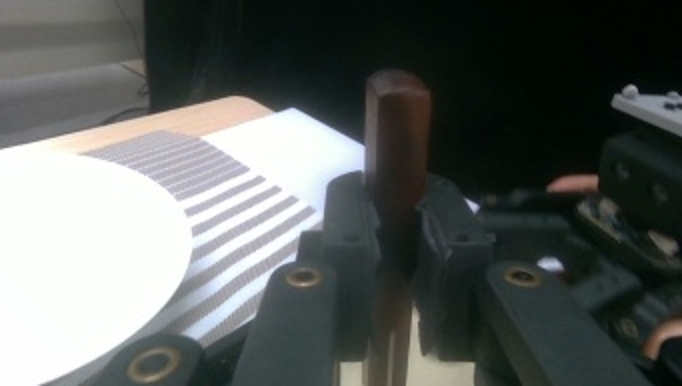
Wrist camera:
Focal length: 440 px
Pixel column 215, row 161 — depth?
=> 46.5 cm
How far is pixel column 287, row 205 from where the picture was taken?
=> 43.3 cm
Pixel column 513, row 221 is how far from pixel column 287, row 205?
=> 26.7 cm
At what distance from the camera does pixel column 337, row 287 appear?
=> 6.9 cm
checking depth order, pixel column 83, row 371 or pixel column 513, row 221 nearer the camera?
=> Pixel column 513, row 221
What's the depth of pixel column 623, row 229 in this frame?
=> 18.8 cm
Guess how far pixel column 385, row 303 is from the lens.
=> 10.1 cm
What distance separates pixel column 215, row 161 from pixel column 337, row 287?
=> 42.1 cm
